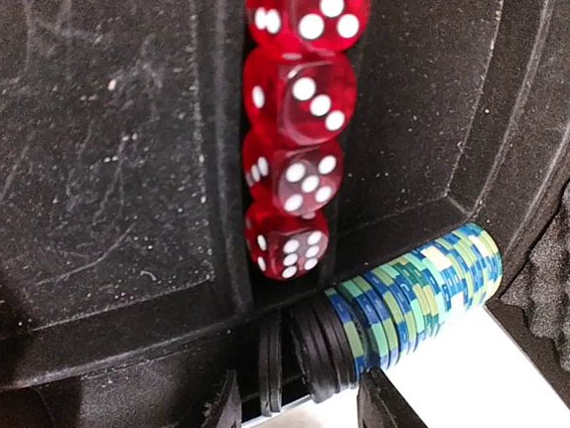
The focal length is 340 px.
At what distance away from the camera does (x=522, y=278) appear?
0.446 feet

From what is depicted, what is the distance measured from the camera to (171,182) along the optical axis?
6.7cm

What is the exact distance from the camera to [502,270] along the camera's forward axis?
0.413 ft

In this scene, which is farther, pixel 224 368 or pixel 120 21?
pixel 224 368

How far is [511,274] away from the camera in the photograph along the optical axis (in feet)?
0.45

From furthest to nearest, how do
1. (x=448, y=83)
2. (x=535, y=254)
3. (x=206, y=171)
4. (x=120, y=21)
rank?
(x=535, y=254), (x=448, y=83), (x=206, y=171), (x=120, y=21)

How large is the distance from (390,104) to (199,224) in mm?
58

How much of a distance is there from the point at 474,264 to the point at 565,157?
0.05 m

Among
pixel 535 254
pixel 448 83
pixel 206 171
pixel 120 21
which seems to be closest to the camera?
pixel 120 21

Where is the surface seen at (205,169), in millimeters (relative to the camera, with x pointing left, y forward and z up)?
(17, 68, 9)

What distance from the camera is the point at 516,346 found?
5.05 inches

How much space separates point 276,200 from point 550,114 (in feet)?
0.31

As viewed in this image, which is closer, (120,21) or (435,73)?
(120,21)

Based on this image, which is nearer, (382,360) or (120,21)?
(120,21)

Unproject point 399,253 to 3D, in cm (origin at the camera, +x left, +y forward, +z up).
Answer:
(-3.7, 10.6, -1.3)

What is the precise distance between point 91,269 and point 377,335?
7.8 centimetres

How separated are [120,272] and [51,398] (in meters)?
0.06

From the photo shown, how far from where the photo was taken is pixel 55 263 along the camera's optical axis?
0.06m

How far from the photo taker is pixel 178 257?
8.0 cm

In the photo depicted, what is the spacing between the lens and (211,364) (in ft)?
0.35

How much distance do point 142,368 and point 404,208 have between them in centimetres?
10.7

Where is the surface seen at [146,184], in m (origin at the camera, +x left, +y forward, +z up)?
(0.028, 0.064, 0.006)

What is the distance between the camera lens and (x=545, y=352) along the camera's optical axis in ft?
0.40
